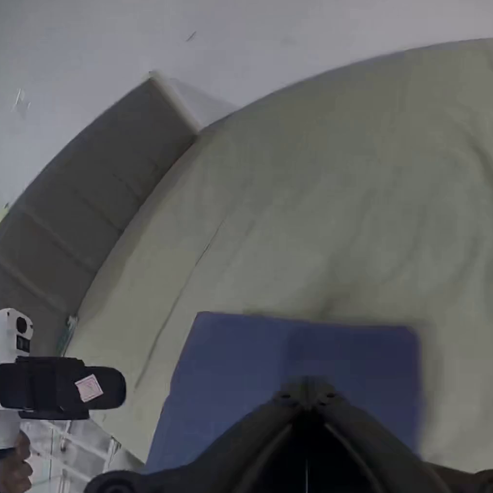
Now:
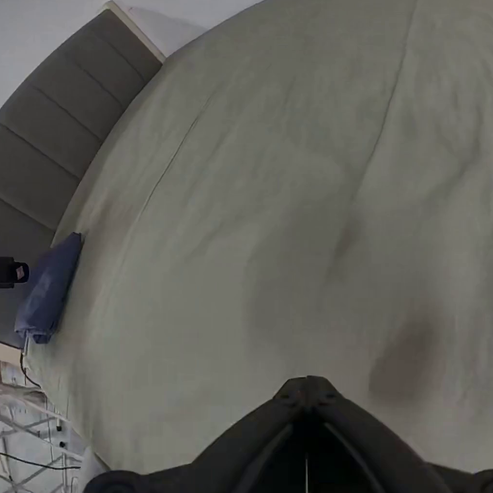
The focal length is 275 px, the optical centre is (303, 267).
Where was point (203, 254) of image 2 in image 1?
[236, 311]
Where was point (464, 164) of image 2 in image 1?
[405, 260]
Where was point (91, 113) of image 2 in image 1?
[134, 174]
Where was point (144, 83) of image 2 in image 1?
[181, 152]
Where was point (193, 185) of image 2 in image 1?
[229, 261]
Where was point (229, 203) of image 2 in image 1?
[256, 278]
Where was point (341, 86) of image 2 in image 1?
[336, 196]
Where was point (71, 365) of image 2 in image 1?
hidden
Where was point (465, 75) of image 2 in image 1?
[422, 186]
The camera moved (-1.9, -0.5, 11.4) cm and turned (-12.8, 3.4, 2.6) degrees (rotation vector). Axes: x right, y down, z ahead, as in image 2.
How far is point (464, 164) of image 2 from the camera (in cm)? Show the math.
In image 1: (405, 260)
Lens distortion: too large to triangulate
Estimated depth ≈ 15.3 cm
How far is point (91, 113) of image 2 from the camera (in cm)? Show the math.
In image 1: (134, 174)
Lens distortion: too large to triangulate
Estimated depth ≈ 58.9 cm
